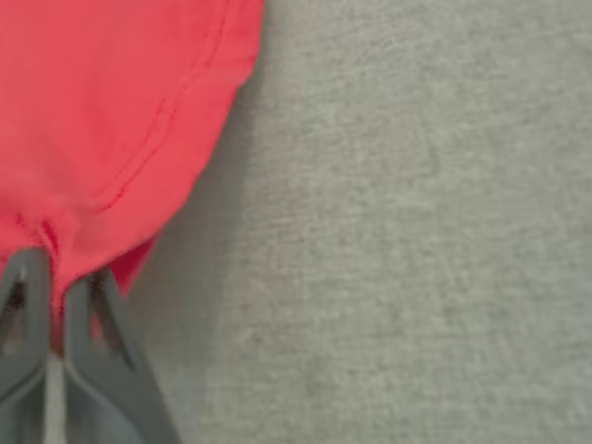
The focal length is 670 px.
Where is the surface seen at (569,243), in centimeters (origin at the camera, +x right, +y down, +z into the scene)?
(5.0, 0.4, 15.0)

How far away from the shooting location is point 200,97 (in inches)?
6.89

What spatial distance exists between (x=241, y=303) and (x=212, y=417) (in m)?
0.027

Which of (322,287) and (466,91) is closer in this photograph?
(322,287)

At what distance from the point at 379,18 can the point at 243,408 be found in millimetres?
123

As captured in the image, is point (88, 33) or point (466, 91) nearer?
point (466, 91)

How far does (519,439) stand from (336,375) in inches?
1.23

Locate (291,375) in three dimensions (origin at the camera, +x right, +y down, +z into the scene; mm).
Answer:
(-1, 31, 140)

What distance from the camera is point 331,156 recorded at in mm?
175

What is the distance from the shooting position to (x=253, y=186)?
0.174 metres

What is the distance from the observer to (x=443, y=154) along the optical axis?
170mm

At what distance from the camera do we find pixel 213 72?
18.2cm

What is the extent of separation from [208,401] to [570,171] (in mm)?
88

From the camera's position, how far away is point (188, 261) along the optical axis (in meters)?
0.162

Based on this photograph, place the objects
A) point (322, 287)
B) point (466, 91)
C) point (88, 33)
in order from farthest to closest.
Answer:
1. point (88, 33)
2. point (466, 91)
3. point (322, 287)

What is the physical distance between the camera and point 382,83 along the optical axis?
18.9 cm

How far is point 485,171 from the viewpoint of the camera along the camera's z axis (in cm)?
16.5

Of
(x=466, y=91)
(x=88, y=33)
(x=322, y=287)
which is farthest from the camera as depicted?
(x=88, y=33)

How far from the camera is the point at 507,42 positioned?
0.190 metres

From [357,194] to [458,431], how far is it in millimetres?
58

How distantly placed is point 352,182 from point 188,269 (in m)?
0.043

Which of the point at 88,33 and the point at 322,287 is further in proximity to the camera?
the point at 88,33

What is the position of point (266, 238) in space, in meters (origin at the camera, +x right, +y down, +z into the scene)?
(-0.007, 0.004, 0.163)
